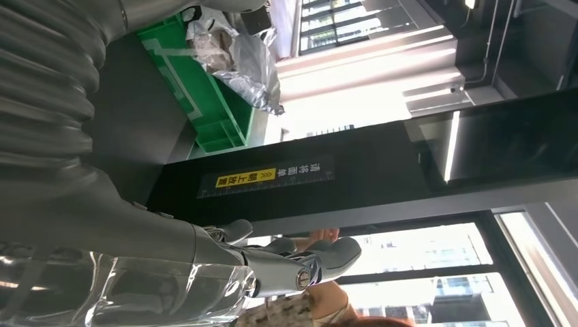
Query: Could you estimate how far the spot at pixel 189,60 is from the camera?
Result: Roughly 533 mm
